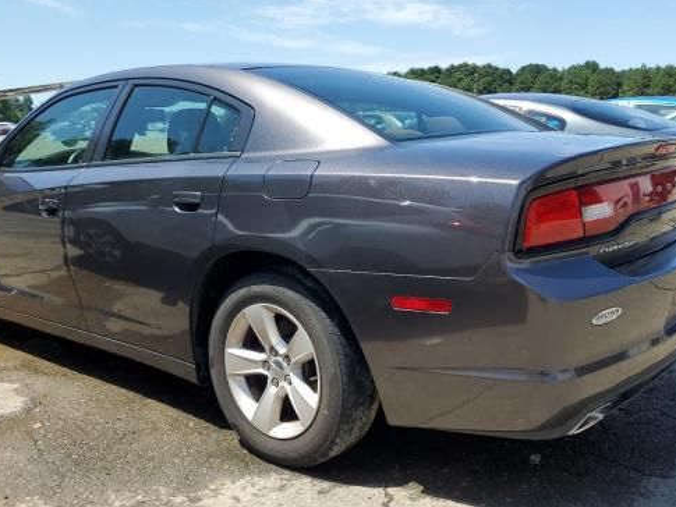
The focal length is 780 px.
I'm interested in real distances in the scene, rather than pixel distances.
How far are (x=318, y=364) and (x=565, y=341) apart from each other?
0.85m

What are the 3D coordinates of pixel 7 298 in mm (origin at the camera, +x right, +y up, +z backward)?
(-1755, -240, -4113)

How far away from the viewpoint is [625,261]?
8.54 ft

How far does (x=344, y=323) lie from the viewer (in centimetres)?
272

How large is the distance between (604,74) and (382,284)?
82.4m

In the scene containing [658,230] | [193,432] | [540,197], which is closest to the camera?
[540,197]

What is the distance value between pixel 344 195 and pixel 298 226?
21 cm

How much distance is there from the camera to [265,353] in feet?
9.73

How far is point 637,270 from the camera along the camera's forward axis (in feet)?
8.56

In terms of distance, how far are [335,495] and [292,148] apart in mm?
1268

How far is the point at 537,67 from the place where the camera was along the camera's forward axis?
2741 inches

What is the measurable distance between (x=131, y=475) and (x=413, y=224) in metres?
1.46

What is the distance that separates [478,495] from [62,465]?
1.59 metres

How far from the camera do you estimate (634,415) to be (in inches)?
134

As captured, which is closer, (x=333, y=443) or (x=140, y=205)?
(x=333, y=443)

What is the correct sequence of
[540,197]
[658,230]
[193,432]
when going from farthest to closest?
[193,432] → [658,230] → [540,197]

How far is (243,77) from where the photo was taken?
10.6 ft

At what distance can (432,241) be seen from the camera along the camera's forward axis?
2.42 m

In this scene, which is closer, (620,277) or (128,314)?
(620,277)

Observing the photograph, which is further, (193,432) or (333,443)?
(193,432)

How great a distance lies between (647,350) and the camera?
104 inches

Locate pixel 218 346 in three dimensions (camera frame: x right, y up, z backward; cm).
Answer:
(-47, -37, -307)

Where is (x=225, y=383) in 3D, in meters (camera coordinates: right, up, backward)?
(-0.45, -0.52, -3.09)
